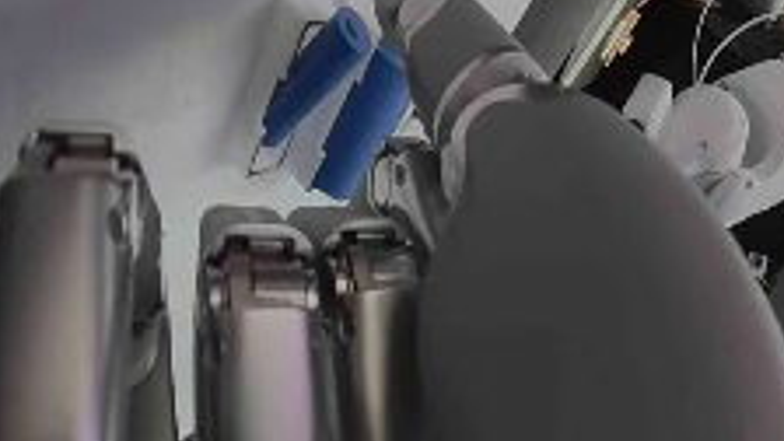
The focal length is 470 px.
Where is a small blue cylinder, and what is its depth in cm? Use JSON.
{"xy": [334, 54], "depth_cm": 14.0}
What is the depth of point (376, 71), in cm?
17.0
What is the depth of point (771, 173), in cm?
39.9
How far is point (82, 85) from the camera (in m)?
0.096
